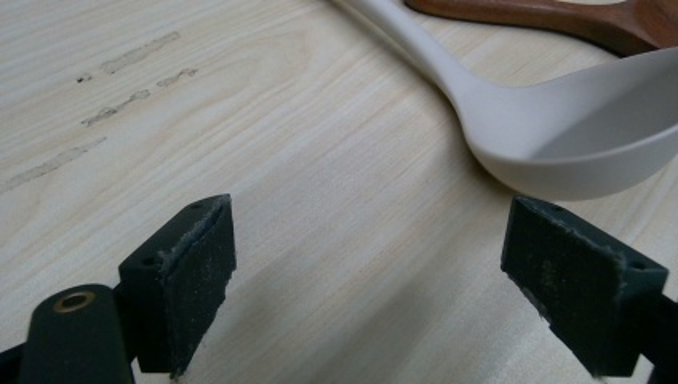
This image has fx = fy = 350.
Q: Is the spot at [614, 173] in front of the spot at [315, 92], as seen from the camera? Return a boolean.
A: True
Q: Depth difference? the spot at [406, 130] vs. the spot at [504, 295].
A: 3.0 cm.
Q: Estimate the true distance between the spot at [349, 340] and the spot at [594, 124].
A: 13.3 cm.
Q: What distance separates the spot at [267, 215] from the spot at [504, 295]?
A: 9.0 cm.
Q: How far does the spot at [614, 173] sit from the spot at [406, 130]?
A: 7.7 cm.
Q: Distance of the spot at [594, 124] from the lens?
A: 14.4 cm.
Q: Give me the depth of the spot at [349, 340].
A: 11.2 cm.
